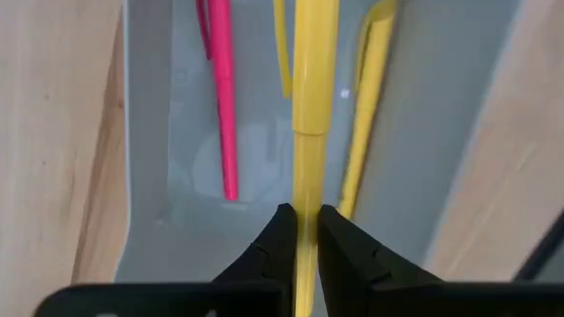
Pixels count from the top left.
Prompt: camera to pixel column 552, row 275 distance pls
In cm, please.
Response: 26.7 centimeters.

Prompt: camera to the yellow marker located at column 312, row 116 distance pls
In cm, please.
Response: 8.7 centimeters.

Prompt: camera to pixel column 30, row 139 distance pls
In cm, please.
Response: 18.4 centimeters.

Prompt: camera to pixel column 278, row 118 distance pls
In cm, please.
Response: 19.3 centimeters.

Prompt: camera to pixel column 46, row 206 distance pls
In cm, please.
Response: 19.9 centimeters.

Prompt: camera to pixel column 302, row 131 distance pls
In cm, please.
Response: 8.9 centimeters.

